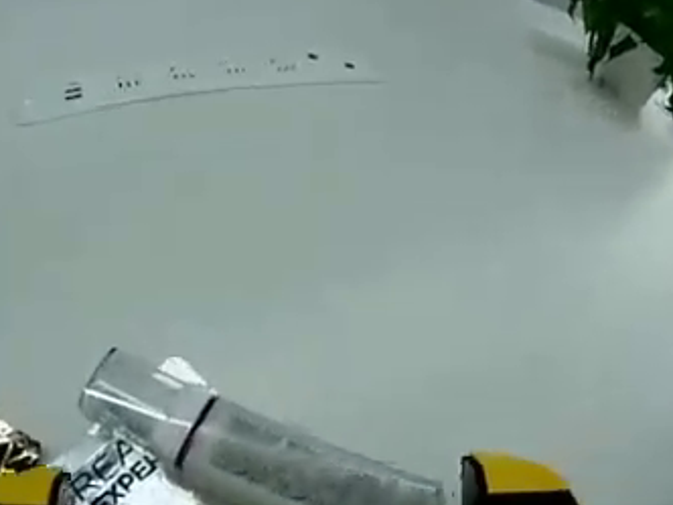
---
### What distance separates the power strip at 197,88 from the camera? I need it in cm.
About 28.5 cm

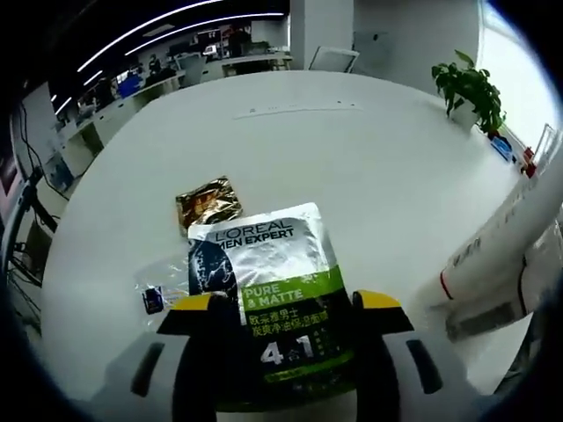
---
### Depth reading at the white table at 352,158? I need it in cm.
About 22.2 cm

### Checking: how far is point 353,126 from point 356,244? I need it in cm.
About 23.3 cm

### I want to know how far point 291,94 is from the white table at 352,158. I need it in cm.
About 30.7 cm

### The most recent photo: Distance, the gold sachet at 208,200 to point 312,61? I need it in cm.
About 99.7 cm

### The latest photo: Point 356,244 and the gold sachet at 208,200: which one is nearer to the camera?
Point 356,244

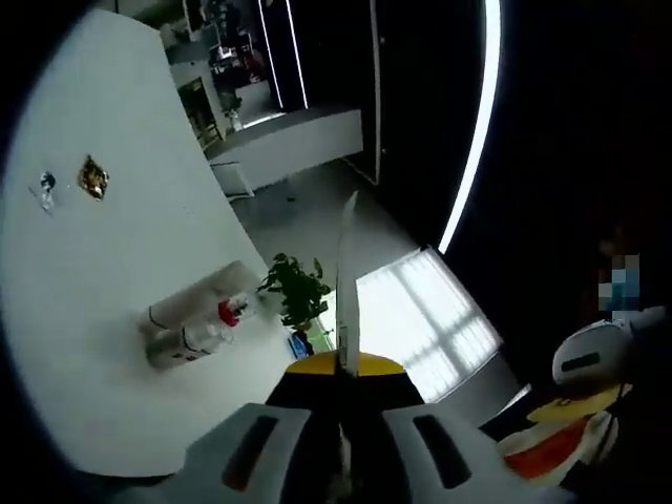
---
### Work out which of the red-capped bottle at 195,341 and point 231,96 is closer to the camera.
The red-capped bottle at 195,341

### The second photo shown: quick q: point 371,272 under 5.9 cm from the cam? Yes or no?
No

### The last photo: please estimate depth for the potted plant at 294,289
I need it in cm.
About 96.6 cm

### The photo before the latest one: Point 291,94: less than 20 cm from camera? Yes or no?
No

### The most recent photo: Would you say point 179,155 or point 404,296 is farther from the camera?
Point 404,296

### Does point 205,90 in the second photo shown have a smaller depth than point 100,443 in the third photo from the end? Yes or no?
No

